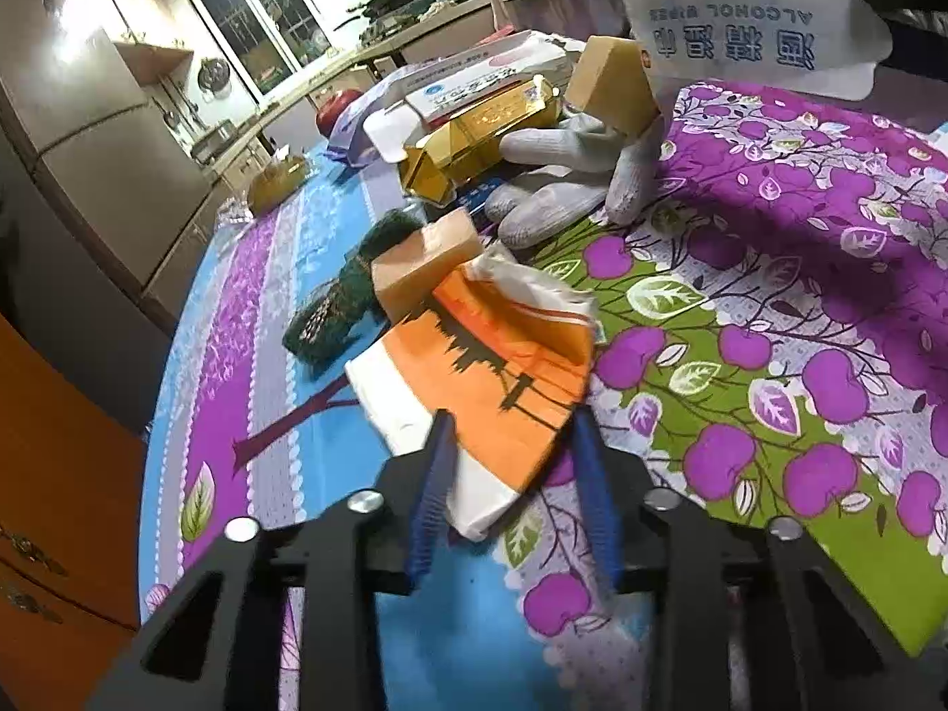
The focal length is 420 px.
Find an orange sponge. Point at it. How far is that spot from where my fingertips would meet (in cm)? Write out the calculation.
Where the fingertips would meet: pixel (514, 431), depth ≈ 13.1 cm
Orange sponge: pixel (427, 267), depth ≈ 16.3 cm
Forward = object depth - fingertip depth = 16.3 - 13.1 = 3.2 cm
Right of the fingertips ≈ -3.5 cm
Down from the fingertips ≈ -5.6 cm
Distance = √(forward² + right² + down²) = √(3.2² + (-3.5)² + (-5.6)²) = 7.3 cm
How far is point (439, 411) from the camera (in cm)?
12.0
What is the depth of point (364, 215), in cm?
29.5
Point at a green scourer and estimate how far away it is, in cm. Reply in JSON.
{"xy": [334, 308], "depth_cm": 18.5}
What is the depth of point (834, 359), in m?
0.10
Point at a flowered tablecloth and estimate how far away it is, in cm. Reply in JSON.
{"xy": [820, 280], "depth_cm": 12.2}
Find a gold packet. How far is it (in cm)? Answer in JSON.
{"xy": [485, 137], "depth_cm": 20.5}
